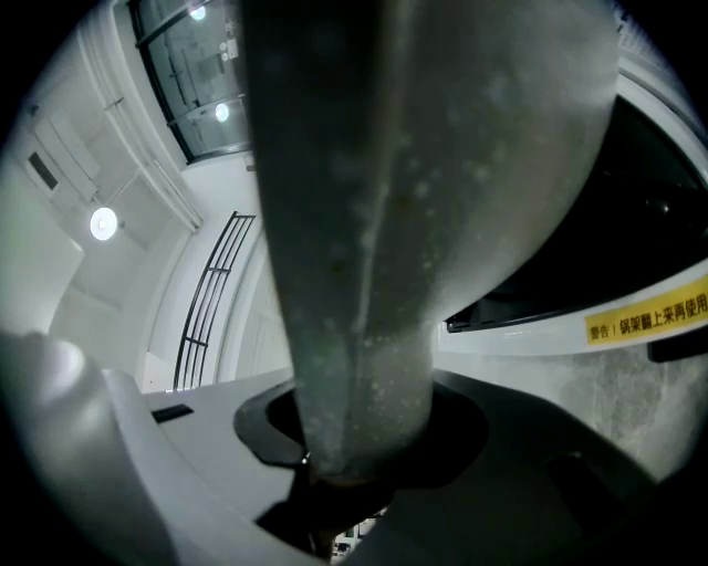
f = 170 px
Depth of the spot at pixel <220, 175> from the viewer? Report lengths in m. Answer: 2.073 m.
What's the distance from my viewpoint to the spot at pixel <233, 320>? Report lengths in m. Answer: 2.022 m.
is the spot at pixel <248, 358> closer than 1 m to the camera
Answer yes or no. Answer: No.
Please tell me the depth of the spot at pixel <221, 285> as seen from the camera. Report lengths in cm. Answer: 226.2 cm.
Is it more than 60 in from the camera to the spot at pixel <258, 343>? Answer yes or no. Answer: Yes.
